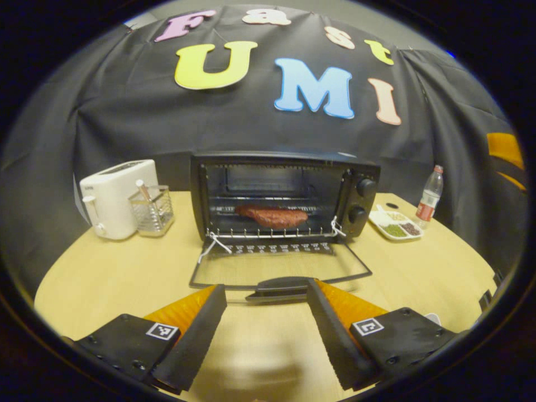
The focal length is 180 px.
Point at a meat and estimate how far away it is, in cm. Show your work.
Pixel: (272, 216)
Edges: (239, 215), (305, 221)
Size in pixels = sqrt((305 - 239)^2 + (221 - 215)^2) = 66 px
True size: about 13.5 cm
Distance = focal length * true size / size in pixels = 180 * 13.5 / 66 = 36.8 cm
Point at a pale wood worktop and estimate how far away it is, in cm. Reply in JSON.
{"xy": [125, 273], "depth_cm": 26.4}
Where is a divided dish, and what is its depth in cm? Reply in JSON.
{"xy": [396, 226], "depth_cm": 42.7}
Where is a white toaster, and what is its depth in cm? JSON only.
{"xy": [113, 196], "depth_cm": 31.0}
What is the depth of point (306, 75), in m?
0.546
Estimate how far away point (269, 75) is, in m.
0.538
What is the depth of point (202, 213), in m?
0.332
